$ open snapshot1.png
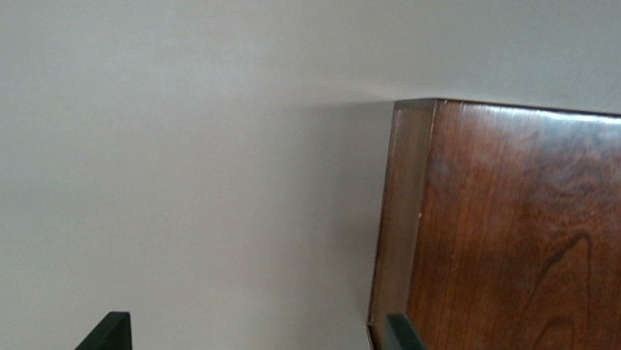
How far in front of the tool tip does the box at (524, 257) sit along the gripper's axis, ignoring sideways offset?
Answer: 25.0 centimeters
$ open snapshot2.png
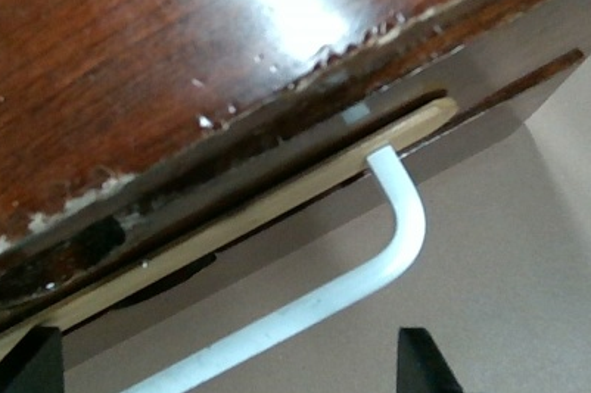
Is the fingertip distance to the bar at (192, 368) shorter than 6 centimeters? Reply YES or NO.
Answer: YES
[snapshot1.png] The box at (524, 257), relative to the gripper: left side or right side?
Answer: right
